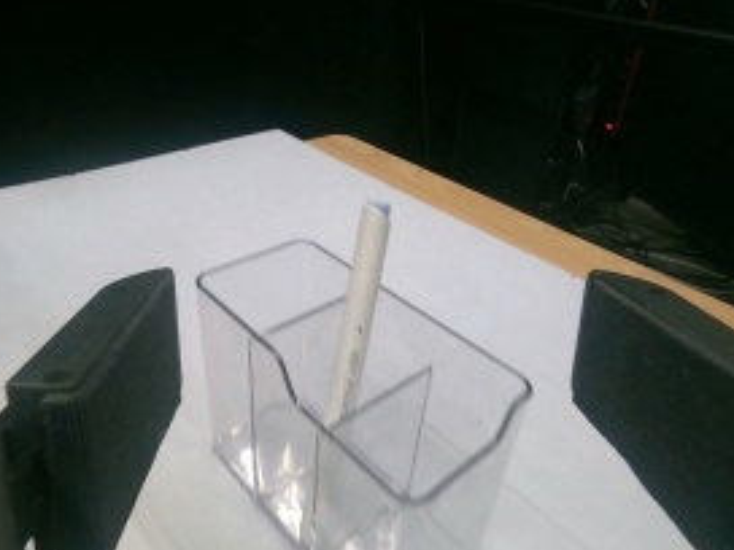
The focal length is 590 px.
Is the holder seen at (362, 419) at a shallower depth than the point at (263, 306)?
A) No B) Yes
B)
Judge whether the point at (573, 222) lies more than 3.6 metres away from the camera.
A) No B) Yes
A)
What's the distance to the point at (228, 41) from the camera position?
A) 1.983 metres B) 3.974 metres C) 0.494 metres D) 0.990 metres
D)
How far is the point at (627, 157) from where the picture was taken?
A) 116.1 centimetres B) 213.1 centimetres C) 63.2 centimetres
B)
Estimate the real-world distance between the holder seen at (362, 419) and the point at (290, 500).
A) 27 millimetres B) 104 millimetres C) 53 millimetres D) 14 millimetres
C)
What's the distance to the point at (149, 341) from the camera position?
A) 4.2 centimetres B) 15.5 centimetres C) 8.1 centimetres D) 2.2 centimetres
C)
